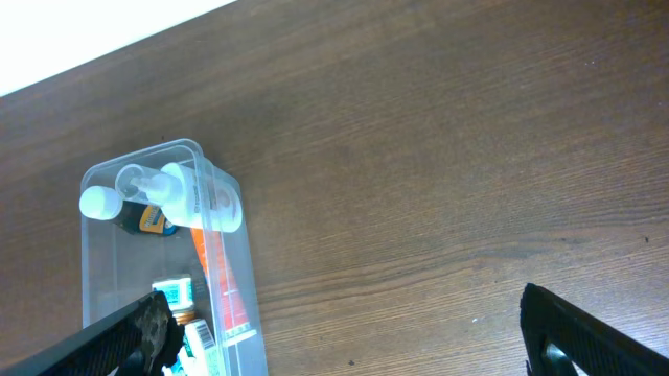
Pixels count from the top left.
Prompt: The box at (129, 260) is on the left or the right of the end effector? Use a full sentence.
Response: Relative to the gripper, the box at (129, 260) is on the left.

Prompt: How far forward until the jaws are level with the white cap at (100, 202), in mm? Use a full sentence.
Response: Ignoring sideways offset, the white cap at (100, 202) is ahead of the fingertips along the tool axis by 198 millimeters.

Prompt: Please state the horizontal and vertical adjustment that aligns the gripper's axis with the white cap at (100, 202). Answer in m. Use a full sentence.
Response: To line the gripper up with the white cap at (100, 202) in its own frame, it should move 0.211 meters to the left and 0.068 meters down.

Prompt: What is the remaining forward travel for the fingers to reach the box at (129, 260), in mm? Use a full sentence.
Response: The approach-axis offset between the TCP and the box at (129, 260) is 232 millimeters.

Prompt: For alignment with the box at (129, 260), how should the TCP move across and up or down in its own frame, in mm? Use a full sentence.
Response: The alignment correction needed for the box at (129, 260) in the gripper's frame is 226 millimeters to the left and 158 millimeters down.

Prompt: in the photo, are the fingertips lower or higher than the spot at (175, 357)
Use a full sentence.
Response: In the photo, the fingertips appear higher than the spot at (175, 357).

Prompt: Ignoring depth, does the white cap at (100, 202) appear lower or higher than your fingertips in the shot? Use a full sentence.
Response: In the shot, the white cap at (100, 202) appears higher than the fingertips.

